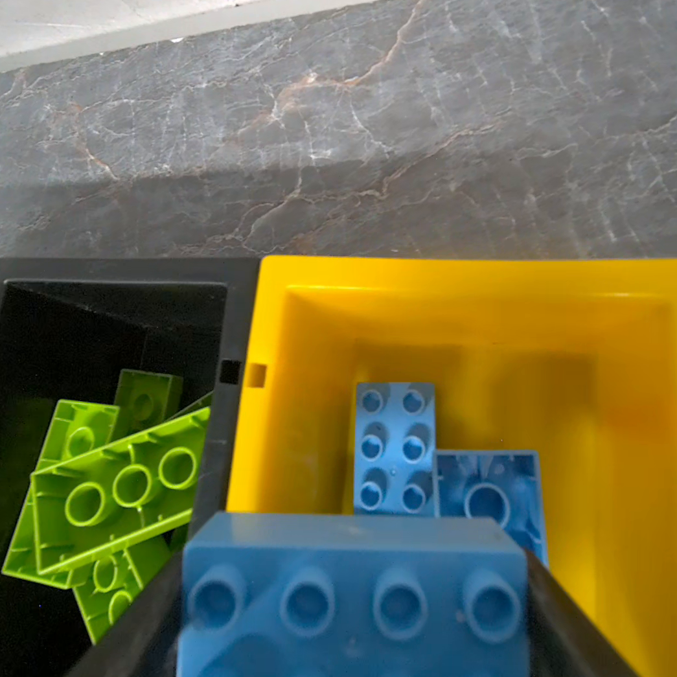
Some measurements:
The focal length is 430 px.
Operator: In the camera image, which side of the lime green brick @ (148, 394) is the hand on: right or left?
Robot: Right
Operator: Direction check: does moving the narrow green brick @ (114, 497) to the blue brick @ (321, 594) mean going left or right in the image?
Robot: Right
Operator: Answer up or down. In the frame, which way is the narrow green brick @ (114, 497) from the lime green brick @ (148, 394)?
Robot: Down
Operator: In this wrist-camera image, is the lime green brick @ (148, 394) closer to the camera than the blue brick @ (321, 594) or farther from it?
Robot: Farther
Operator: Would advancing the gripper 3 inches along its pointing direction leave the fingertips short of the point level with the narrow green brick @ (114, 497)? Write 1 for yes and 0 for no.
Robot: 0
